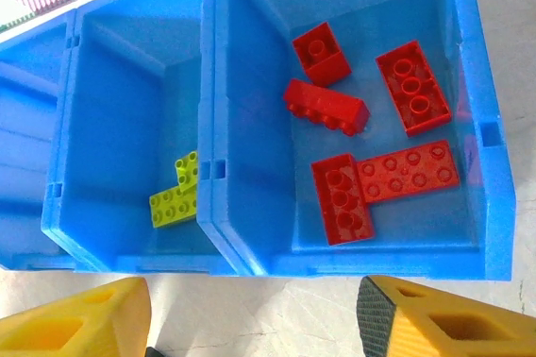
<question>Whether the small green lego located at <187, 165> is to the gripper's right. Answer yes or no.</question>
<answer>no</answer>
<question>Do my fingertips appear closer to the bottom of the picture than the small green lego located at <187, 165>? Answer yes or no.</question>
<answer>yes</answer>
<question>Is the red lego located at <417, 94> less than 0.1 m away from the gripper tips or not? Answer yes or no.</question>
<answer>no</answer>
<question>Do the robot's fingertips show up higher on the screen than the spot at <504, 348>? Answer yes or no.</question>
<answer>yes</answer>
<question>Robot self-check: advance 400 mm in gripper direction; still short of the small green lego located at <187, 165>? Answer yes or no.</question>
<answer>no</answer>
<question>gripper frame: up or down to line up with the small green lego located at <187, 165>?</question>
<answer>down</answer>
